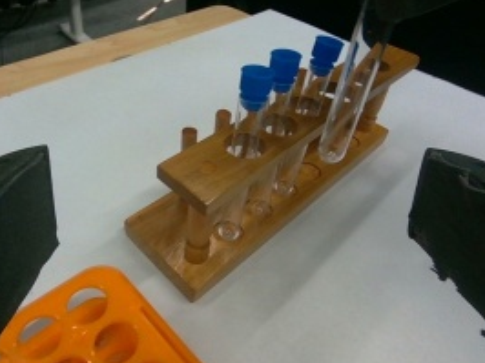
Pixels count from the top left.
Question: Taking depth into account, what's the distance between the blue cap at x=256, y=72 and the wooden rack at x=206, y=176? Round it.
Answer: I'd say 6 cm.

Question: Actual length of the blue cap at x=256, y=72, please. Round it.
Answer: I'd say 2 cm.

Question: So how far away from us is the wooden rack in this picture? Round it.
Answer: It's about 19 cm away.

